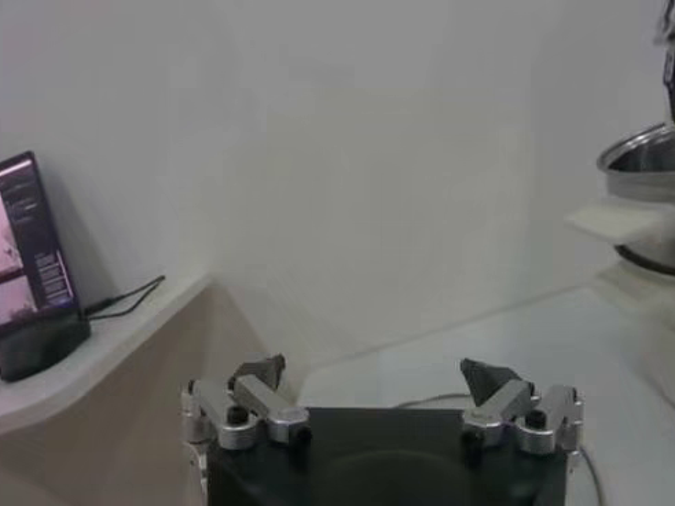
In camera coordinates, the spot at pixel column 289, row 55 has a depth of 60.6cm.
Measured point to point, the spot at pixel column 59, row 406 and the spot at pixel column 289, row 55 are 48.0cm apart.
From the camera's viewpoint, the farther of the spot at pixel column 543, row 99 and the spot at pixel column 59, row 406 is the spot at pixel column 543, row 99.
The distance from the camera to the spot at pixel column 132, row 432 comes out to 79.9cm.
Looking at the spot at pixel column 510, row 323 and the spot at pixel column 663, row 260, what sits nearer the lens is the spot at pixel column 663, row 260.
